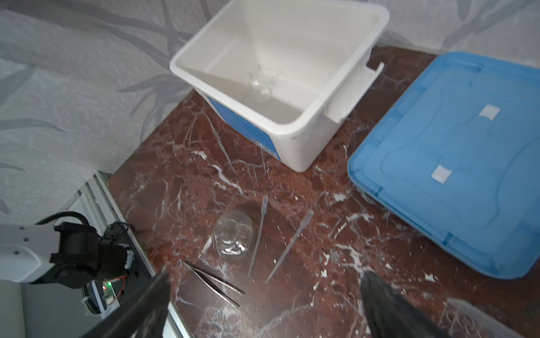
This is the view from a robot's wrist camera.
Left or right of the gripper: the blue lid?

Right, I think.

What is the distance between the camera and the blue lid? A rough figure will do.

It's 31 cm away.

